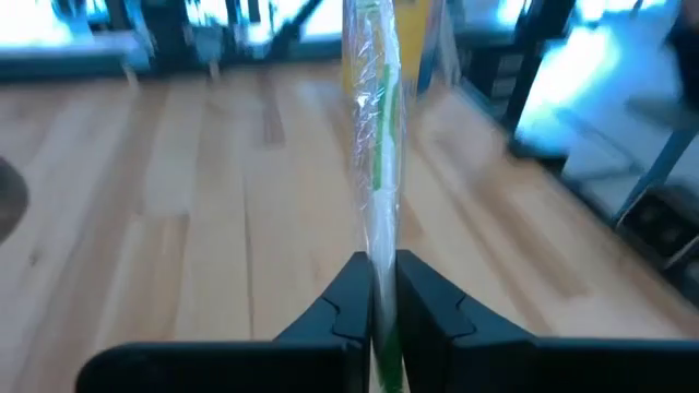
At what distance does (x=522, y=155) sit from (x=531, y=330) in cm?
19.2

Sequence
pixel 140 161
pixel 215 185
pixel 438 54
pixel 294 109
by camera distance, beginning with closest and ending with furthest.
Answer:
pixel 215 185
pixel 140 161
pixel 294 109
pixel 438 54

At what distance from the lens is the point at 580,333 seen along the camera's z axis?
0.701 feet

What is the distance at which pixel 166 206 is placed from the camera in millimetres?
292

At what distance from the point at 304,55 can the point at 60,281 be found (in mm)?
418

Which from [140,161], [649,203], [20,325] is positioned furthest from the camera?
[140,161]

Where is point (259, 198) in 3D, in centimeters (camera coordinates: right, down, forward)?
(-7.9, -0.2, 30.2)

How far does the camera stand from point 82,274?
240 mm

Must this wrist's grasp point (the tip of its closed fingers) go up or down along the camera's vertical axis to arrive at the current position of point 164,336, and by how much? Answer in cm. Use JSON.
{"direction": "down", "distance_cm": 6.2}

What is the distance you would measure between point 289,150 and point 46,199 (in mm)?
212

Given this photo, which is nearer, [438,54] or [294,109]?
[294,109]

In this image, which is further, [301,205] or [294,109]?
[294,109]

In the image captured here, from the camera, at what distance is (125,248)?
0.846 ft

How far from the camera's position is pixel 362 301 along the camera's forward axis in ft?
0.23

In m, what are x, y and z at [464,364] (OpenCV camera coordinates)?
(0.017, 0.024, 0.052)

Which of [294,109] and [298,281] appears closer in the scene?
[298,281]

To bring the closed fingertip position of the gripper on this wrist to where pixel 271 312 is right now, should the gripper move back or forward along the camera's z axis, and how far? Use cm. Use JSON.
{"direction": "forward", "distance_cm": 11.2}

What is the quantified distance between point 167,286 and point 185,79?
1.150ft

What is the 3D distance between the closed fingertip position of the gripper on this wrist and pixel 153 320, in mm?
178

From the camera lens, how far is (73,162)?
1.105 feet

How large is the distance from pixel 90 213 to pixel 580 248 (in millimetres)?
387

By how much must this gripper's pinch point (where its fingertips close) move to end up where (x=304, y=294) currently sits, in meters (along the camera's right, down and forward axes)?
(-0.041, 0.043, 0.122)

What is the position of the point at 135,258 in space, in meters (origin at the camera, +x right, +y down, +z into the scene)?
(-0.154, 0.042, 0.251)

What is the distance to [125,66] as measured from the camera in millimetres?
469

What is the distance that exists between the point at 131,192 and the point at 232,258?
0.413ft

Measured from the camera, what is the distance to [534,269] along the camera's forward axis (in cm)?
25.0

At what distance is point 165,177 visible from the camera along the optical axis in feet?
1.05
